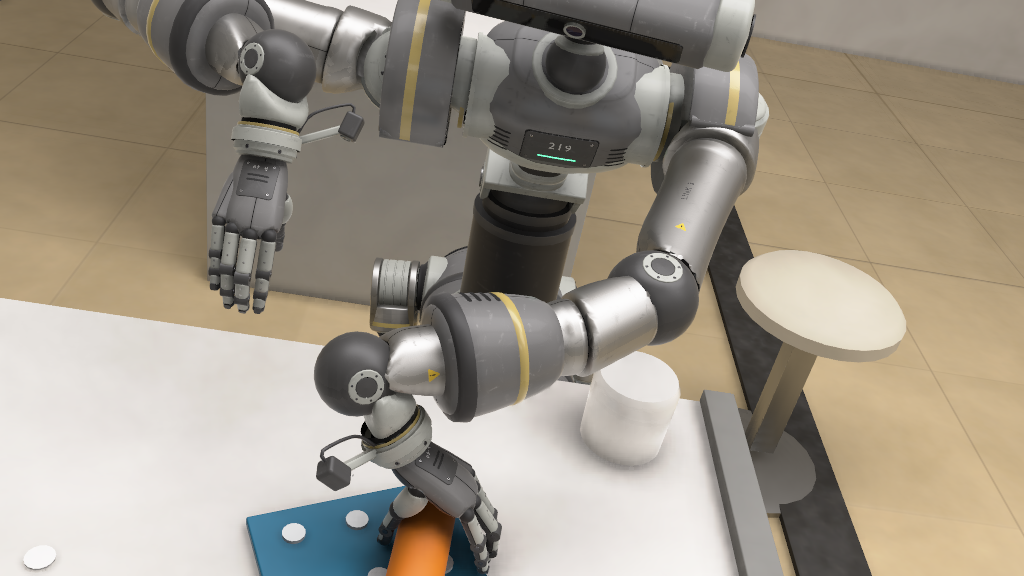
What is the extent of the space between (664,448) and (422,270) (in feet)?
2.554

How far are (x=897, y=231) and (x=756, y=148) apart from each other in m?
2.647

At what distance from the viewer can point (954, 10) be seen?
5.144 meters

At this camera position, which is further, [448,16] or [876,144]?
[876,144]

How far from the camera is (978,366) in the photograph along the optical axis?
2.811m

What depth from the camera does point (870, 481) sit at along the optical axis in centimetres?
229.3

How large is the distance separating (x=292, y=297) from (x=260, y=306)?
1.639m

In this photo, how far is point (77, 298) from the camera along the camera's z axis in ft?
7.694

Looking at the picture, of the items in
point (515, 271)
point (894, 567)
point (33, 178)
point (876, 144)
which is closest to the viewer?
point (515, 271)

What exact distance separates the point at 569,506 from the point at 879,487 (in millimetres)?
1553

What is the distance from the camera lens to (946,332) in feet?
9.656

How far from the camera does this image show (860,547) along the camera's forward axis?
2076 mm

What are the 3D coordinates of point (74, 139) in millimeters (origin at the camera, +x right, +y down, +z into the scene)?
(-1401, -475, 2994)

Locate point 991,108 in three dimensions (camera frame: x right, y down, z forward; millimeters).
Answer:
(2519, -943, 4915)

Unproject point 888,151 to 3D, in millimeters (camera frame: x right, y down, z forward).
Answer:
(1669, -605, 4146)

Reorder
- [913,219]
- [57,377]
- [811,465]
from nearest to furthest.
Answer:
[57,377] → [811,465] → [913,219]

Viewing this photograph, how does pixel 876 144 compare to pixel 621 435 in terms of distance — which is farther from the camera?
pixel 876 144

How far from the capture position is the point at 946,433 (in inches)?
98.73

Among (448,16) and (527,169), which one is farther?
(527,169)

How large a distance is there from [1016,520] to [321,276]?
1840 millimetres

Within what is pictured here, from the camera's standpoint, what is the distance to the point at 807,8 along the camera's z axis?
16.905ft

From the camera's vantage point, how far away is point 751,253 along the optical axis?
311.1cm

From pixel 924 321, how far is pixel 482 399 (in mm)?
2547
